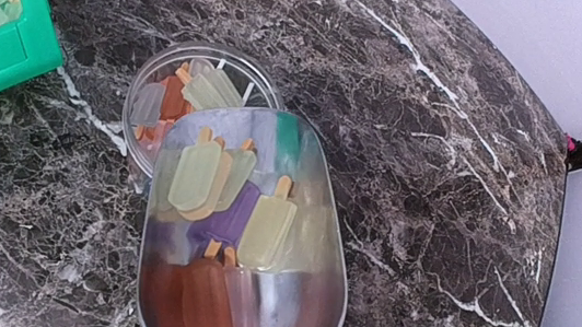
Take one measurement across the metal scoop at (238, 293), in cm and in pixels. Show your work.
Actual size ≈ 5.6 cm
Opposite edges: (139, 293), (346, 293)
Size in the image = 346 − 139 = 207 px
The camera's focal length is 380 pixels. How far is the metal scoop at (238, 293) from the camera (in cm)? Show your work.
Depth = focal length × actual size ÷ size in the image = 380 × 5.6 ÷ 207 = 10.3 cm
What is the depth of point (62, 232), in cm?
20.9
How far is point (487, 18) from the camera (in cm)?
36.5
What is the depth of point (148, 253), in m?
0.10
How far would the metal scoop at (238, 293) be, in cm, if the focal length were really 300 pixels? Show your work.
Depth = focal length × actual size ÷ size in the image = 300 × 5.6 ÷ 207 = 8.1 cm
